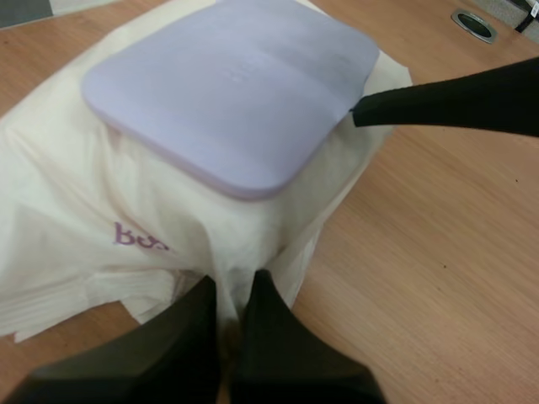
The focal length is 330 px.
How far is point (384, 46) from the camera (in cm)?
33.9
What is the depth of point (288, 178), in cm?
10.2
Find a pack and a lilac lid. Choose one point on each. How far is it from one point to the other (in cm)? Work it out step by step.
Pack: at (77, 211), depth: about 12.1 cm
Lilac lid: at (232, 84), depth: about 11.4 cm
Difference in the image plane: about 7.4 cm
Depth difference = 12.1 - 11.4 = 0.7 cm
Total distance = sqrt(difference in the image plane^2 + depth difference^2) = sqrt(7.4^2 + 0.7^2) = 7.4 cm
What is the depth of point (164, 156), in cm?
10.3
